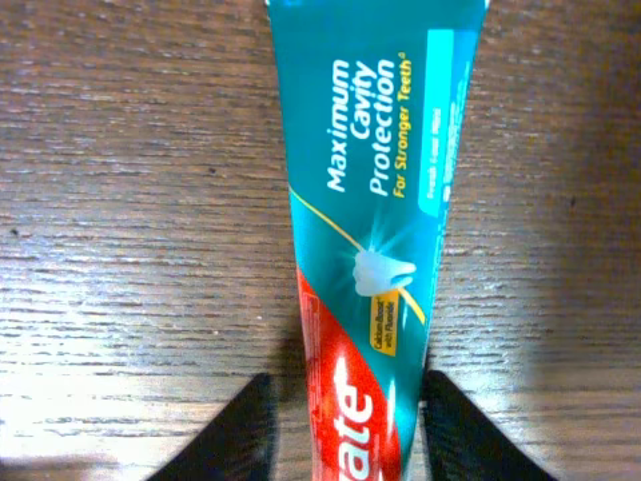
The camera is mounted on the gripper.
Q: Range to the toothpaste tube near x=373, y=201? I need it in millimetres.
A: 67
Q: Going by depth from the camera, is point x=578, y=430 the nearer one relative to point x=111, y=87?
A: No.
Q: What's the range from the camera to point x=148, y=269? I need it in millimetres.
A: 90
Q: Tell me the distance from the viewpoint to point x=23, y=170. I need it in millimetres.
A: 84
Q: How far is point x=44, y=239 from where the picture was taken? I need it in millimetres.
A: 89
